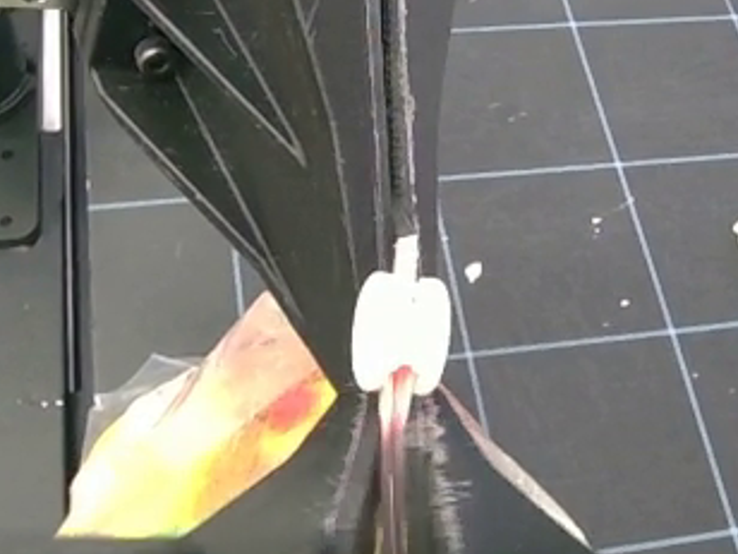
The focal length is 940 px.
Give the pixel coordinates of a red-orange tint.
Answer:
(224, 420)

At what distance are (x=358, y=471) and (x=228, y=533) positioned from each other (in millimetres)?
25

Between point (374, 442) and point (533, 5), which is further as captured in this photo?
point (533, 5)

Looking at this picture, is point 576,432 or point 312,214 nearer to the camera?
point 312,214

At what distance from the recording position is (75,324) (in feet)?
1.490

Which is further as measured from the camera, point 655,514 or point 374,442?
point 655,514

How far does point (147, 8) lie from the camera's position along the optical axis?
0.158 m

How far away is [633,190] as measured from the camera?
515 millimetres

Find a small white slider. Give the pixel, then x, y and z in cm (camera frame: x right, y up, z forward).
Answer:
[403,332], at (0.5, -0.8, 13.2)

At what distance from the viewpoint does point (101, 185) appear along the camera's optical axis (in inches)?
19.37

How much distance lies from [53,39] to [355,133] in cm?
44.3

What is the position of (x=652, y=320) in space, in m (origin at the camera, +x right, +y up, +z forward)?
(0.147, -0.022, 0.479)

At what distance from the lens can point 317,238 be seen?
0.151 meters

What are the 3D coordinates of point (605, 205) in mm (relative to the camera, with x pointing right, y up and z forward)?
(129, 39, 510)

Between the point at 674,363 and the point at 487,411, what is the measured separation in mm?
101

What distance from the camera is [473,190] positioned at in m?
0.507

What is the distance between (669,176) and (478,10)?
0.154 meters

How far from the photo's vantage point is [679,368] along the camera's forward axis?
1.533 ft

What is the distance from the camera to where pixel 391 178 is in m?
0.147
